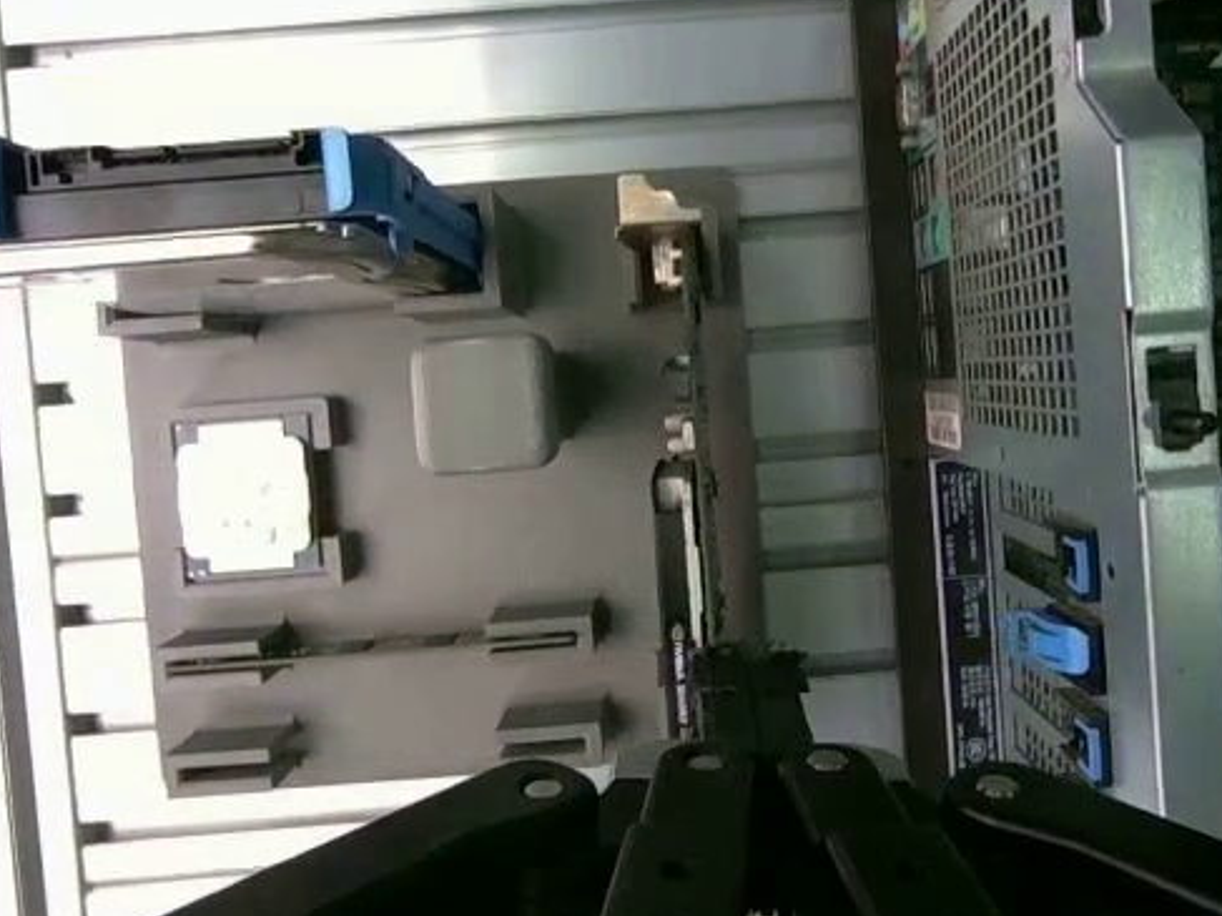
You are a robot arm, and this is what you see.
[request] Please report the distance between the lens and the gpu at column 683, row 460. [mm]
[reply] That's 283 mm.
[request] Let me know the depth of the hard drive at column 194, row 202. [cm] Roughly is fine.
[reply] Looks like 20 cm.
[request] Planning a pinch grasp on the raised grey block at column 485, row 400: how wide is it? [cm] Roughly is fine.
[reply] 3 cm
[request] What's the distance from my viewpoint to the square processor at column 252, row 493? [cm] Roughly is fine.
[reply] Roughly 33 cm.
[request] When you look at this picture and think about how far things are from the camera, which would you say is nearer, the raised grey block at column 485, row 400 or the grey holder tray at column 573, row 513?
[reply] The closer one is the raised grey block.
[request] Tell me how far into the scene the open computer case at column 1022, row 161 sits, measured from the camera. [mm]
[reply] It's roughly 236 mm from the lens.
